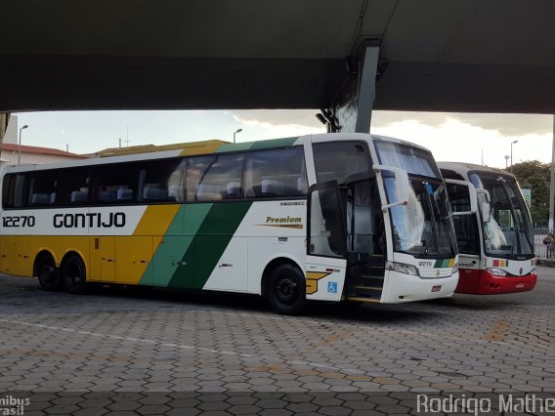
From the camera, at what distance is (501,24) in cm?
1487

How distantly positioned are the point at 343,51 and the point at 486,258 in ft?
22.7

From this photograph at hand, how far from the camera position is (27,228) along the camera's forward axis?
1626 centimetres

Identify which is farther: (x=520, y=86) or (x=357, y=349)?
(x=520, y=86)

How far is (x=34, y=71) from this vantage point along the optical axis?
1691 centimetres

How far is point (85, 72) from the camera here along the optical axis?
17.0 m

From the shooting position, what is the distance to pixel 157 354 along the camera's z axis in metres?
7.25

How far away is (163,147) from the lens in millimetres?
13856

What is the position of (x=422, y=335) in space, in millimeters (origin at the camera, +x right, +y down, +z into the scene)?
(2238, 1967, 8984)

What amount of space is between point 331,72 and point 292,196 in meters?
7.65

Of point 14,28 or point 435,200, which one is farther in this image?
point 14,28

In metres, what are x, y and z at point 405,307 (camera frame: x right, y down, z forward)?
(2.84, 2.20, 12.89)

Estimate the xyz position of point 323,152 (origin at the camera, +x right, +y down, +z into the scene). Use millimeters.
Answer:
(873, -1038, 10931)

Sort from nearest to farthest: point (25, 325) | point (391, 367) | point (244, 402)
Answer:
1. point (244, 402)
2. point (391, 367)
3. point (25, 325)

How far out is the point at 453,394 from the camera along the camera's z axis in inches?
216

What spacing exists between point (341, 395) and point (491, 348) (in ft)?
11.2

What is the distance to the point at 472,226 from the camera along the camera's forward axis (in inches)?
507

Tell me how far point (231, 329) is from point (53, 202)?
8.43 m

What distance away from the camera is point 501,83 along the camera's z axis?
17789mm

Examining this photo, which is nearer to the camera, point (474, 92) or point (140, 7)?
point (140, 7)

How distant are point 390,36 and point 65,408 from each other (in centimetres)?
1299

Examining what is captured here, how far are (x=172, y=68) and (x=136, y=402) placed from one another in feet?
43.0

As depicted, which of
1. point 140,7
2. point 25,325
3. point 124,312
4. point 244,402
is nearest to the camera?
point 244,402
